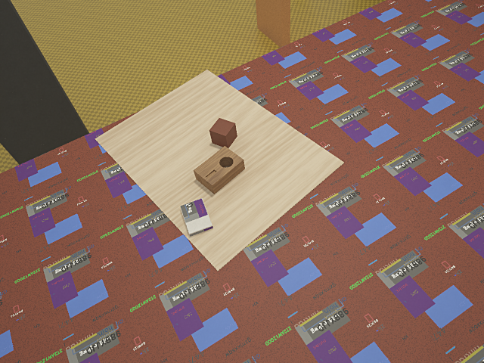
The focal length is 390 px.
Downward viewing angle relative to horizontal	53 deg
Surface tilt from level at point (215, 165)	1 deg
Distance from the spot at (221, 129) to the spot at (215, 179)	123 millimetres
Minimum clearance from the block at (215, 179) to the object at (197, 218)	26 millimetres
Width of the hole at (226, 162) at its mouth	28 millimetres
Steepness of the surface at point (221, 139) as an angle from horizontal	90 deg
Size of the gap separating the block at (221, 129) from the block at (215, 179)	17 millimetres
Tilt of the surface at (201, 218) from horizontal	0 deg
